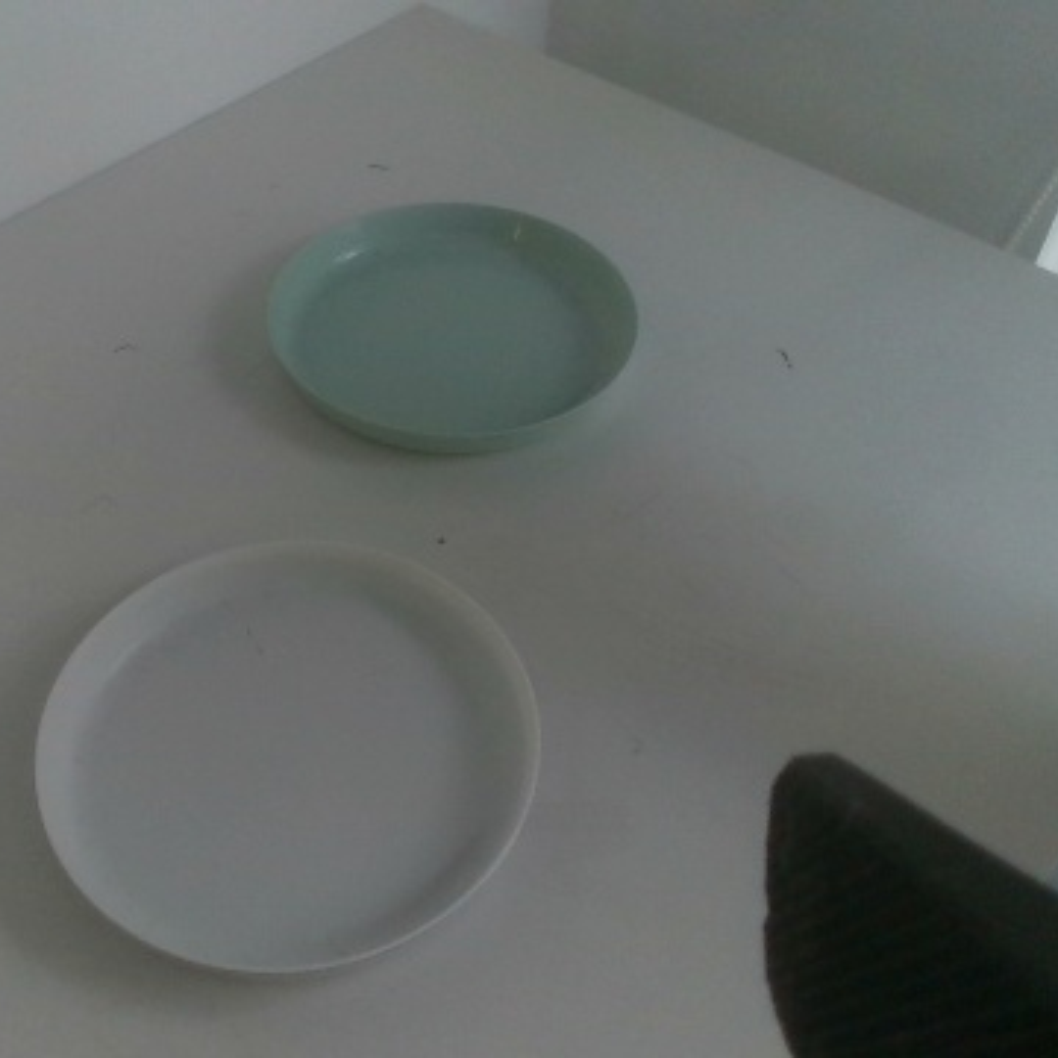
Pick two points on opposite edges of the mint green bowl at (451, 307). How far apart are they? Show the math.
True size ≈ 18.9 cm
Edges: (268, 327), (636, 327)
Apparent size = 636 − 268 = 368 px
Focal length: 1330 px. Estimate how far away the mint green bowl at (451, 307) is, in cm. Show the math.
Depth = focal length × true size ÷ apparent size = 1330 × 18.9 ÷ 368 = 68.3 cm
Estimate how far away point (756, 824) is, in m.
0.49
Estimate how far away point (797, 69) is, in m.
0.90
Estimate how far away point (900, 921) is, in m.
0.09
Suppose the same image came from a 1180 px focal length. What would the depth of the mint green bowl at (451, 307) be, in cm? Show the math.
Depth = focal length × true size ÷ apparent size = 1180 × 18.9 ÷ 368 = 60.6 cm
